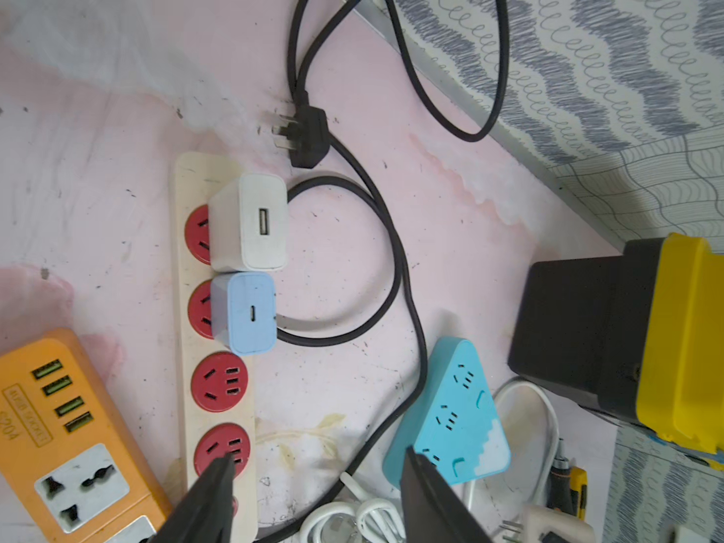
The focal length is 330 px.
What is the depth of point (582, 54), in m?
0.314
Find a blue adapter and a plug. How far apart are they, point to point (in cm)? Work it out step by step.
Blue adapter: at (451, 427), depth ≈ 31.4 cm
Plug: at (304, 132), depth ≈ 23.7 cm
Offset in the image plane ≈ 26.6 cm
Depth offset = 31.4 − 23.7 = 7.7 cm
Distance = √(offset in the image plane² + depth offset²) = √(26.6² + 7.7²) = 27.7 cm
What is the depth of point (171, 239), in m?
0.222
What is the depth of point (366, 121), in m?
0.301
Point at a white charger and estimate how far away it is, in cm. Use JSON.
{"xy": [248, 216], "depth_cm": 16.0}
